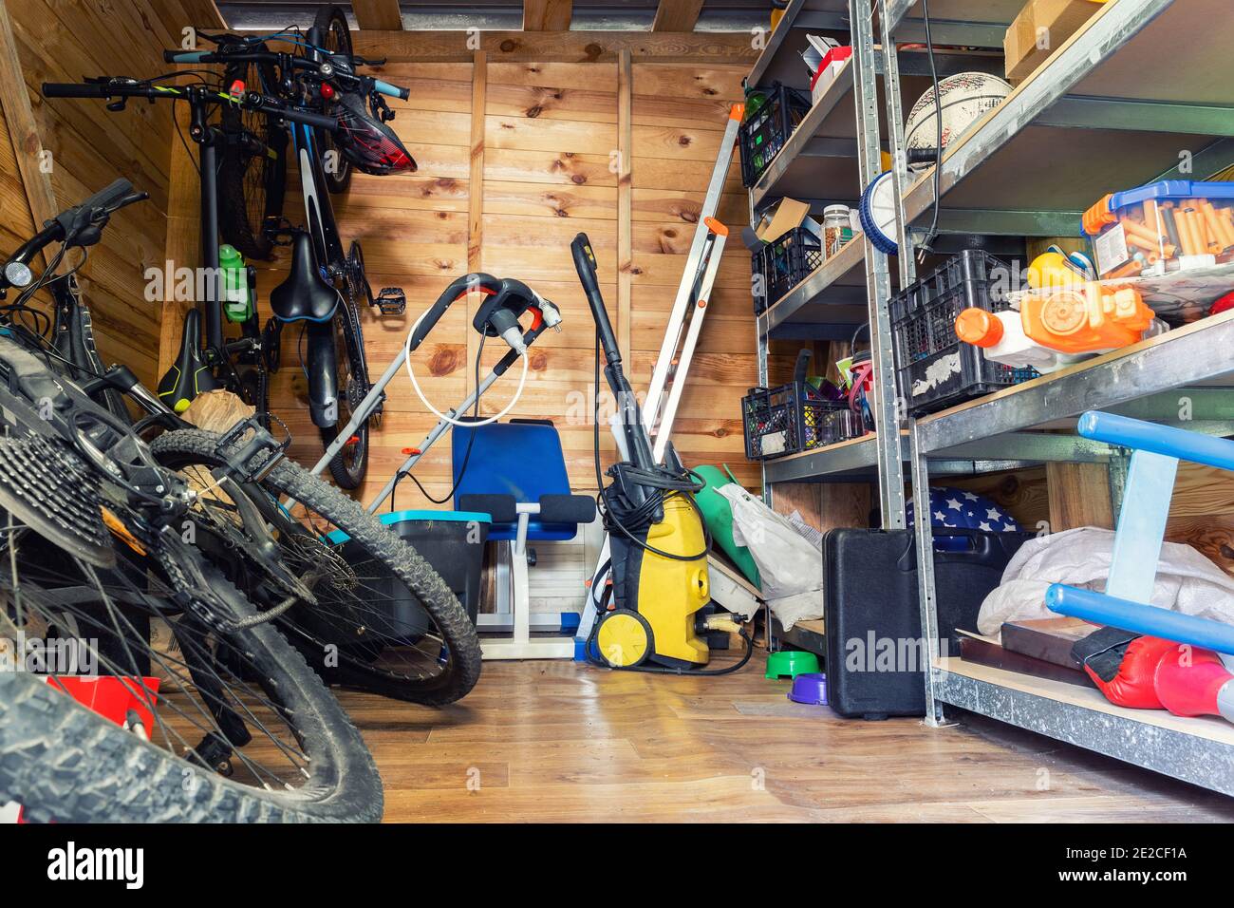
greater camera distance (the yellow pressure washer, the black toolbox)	The yellow pressure washer.
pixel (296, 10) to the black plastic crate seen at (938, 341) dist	2.50 meters.
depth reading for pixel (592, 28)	3.71 meters.
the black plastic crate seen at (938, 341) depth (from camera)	2.15 meters.
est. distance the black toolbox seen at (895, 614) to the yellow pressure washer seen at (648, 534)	0.73 meters.
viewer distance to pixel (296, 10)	3.57 meters.
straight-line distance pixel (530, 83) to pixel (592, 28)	0.30 meters.
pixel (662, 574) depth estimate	2.72 meters.
